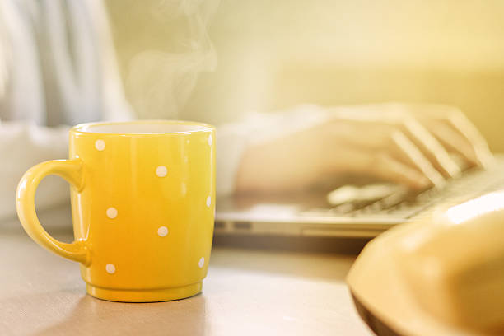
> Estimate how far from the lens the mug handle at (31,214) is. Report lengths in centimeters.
45.7 cm
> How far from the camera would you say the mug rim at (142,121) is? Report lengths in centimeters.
52.3 cm
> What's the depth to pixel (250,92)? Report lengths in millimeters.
743 mm
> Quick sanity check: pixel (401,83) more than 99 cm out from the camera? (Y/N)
N
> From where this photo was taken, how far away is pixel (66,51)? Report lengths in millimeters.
706 mm
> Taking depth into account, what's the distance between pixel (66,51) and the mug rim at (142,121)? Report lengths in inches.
8.4 in
